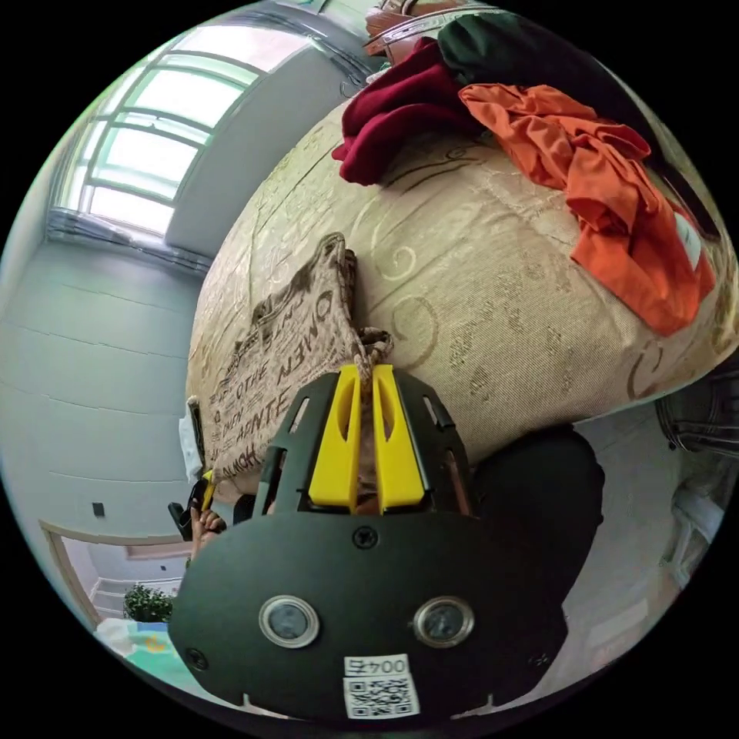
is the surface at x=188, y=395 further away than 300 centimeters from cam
No

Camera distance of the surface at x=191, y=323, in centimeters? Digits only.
208.4

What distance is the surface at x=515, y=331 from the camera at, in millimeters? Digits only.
187

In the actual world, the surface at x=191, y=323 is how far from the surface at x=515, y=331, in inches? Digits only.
123.4

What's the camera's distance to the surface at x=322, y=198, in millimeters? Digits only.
489

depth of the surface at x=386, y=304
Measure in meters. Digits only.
0.301

